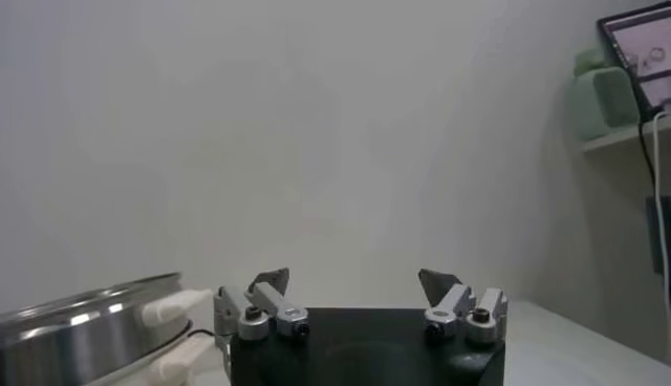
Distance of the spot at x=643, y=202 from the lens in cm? approximately 74.8 centimeters
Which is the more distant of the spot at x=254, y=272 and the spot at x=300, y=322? the spot at x=254, y=272
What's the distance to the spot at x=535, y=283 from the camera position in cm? approximately 72.5 centimeters
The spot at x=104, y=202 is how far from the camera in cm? approximately 72.5 centimeters
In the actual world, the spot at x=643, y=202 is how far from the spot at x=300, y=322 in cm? approximately 91.4 centimeters
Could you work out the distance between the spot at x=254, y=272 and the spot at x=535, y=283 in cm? approximately 59.3 centimeters
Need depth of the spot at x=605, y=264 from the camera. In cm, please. approximately 73.3 centimeters
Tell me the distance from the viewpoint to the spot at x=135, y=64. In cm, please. approximately 74.4 centimeters
